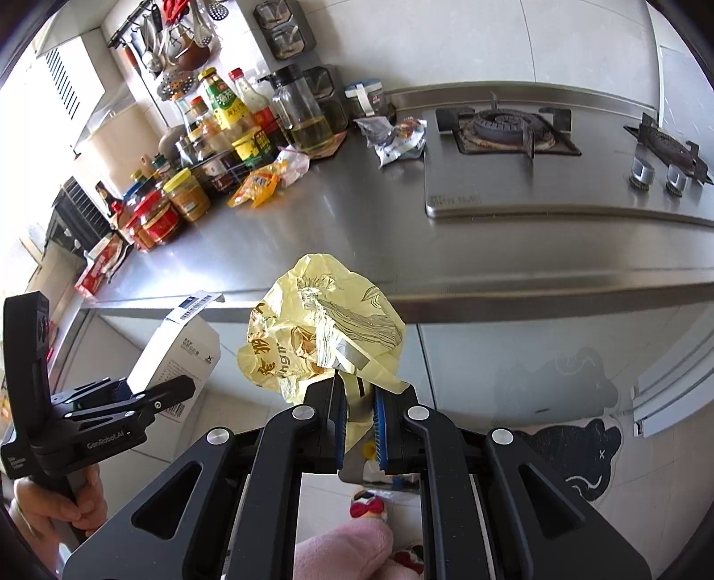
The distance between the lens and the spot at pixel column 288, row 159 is 16.6 inches.
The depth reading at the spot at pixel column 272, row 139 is 18.9 inches.
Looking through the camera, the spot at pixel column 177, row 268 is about 15.7 inches away.
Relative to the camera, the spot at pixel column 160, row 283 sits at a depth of 15.5 inches.
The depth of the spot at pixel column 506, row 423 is 26.3 inches.
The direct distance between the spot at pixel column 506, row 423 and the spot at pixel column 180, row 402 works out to 32.7 inches.
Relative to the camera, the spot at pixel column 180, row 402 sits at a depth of 6.3 inches.
